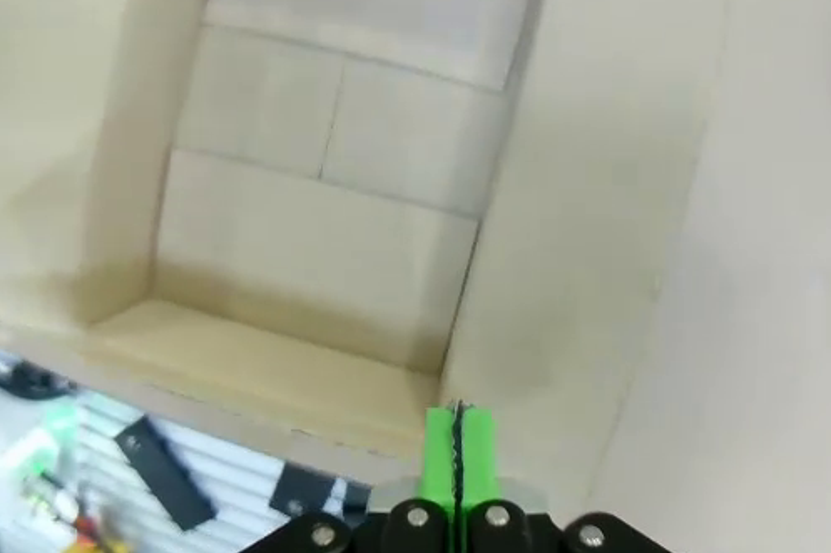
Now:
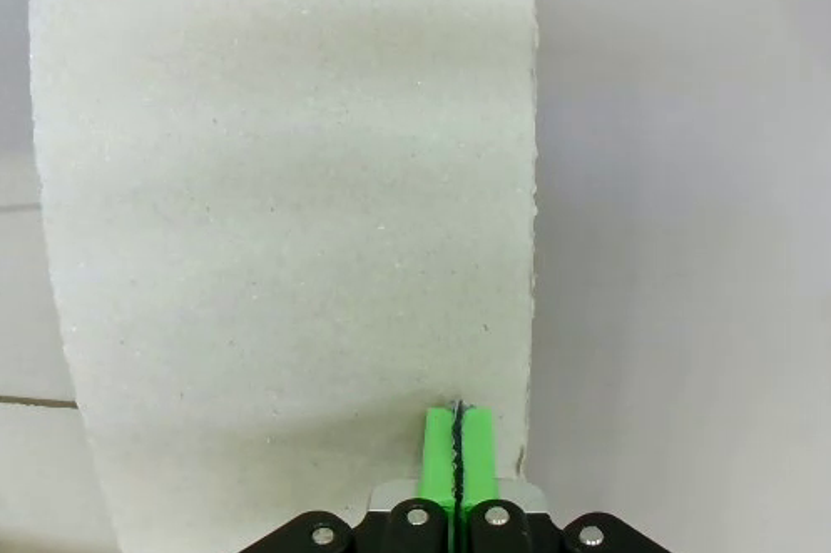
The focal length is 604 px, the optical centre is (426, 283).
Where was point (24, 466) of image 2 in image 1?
[314, 231]
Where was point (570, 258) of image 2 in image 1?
[694, 194]
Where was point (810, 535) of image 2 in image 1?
[790, 437]
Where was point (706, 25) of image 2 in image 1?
[786, 99]
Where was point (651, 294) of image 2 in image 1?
[729, 228]
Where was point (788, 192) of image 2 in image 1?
[810, 198]
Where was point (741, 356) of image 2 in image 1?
[769, 283]
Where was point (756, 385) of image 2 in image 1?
[774, 305]
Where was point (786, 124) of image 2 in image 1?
[817, 161]
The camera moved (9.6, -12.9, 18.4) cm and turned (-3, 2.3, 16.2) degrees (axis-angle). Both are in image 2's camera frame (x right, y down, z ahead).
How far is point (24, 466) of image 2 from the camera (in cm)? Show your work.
Same point in image 1: (314, 231)
Lens distortion: too large to triangulate
Depth ≈ 25.2 cm
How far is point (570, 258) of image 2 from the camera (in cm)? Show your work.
Same point in image 1: (694, 194)
Lens distortion: too large to triangulate
Depth ≈ 23.4 cm
